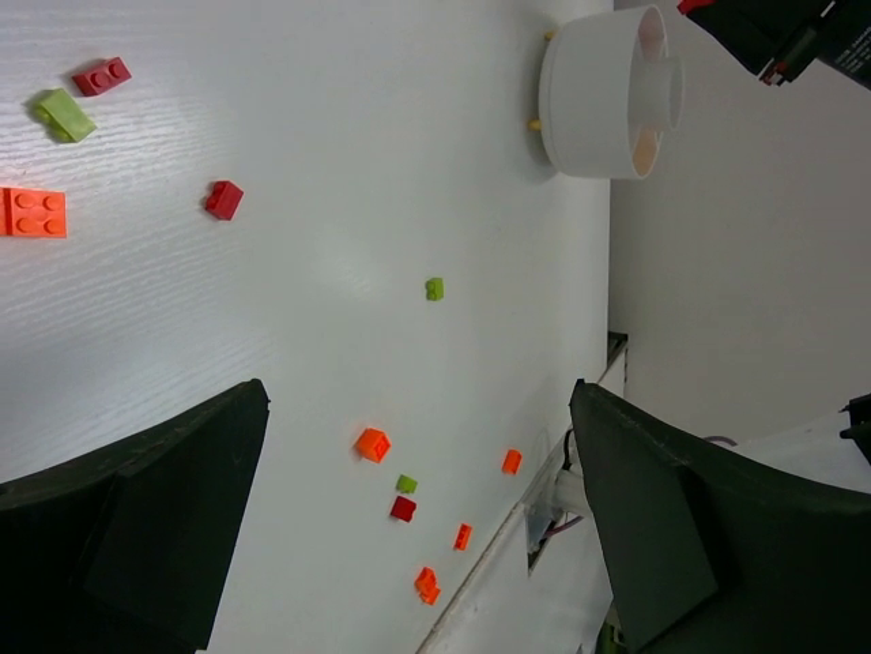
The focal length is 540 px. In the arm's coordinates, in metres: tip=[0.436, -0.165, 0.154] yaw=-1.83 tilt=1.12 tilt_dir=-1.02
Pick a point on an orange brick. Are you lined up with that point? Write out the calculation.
Orange brick: pixel (31, 211)
Where the gripper would land, going straight down: (148, 341)
Error right in the image: about -0.042 m
Error up in the image: about 0.053 m
Image right, in the arm's axes = (cos(yaw), sin(yaw)) = (cos(-1.83), sin(-1.83)) = (-0.256, -0.967)
Image up, in the arm's axes = (-sin(yaw), cos(yaw)) = (0.967, -0.256)
Move = error right * image right + error up * image up = -0.042 * (-0.256, -0.967) + 0.053 * (0.967, -0.256) = (0.062, 0.027) m
New position = tip + move = (0.436, -0.165) + (0.062, 0.027) = (0.498, -0.138) m
Length of the move = sqrt(0.062^2 + 0.027^2) = 0.068 m
Lined up (within 0.02 m)? 0.068 >= 0.02, so no
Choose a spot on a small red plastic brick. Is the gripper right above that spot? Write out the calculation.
Small red plastic brick: pixel (110, 74)
Where the gripper would land, going straight down: (148, 341)
Error right in the image: about -0.011 m
Error up in the image: about 0.105 m
Image right, in the arm's axes = (cos(yaw), sin(yaw)) = (cos(-1.83), sin(-1.83)) = (-0.256, -0.967)
Image up, in the arm's axes = (-sin(yaw), cos(yaw)) = (0.967, -0.256)
Move = error right * image right + error up * image up = -0.011 * (-0.256, -0.967) + 0.105 * (0.967, -0.256) = (0.104, -0.016) m
New position = tip + move = (0.436, -0.165) + (0.104, -0.016) = (0.540, -0.181) m
Length of the move = sqrt(0.104^2 + (-0.016)^2) = 0.105 m
Lined up (within 0.02 m)? 0.105 >= 0.02, so no
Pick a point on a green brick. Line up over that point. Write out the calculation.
Green brick: pixel (56, 109)
Where the gripper would land, going straight down: (148, 341)
Error right in the image: about -0.030 m
Error up in the image: about 0.088 m
Image right, in the arm's axes = (cos(yaw), sin(yaw)) = (cos(-1.83), sin(-1.83)) = (-0.256, -0.967)
Image up, in the arm's axes = (-sin(yaw), cos(yaw)) = (0.967, -0.256)
Move = error right * image right + error up * image up = -0.030 * (-0.256, -0.967) + 0.088 * (0.967, -0.256) = (0.093, 0.006) m
New position = tip + move = (0.436, -0.165) + (0.093, 0.006) = (0.529, -0.159) m
Length of the move = sqrt(0.093^2 + 0.006^2) = 0.093 m
Lined up to begin with (within 0.02 m)? 0.093 >= 0.02, so no
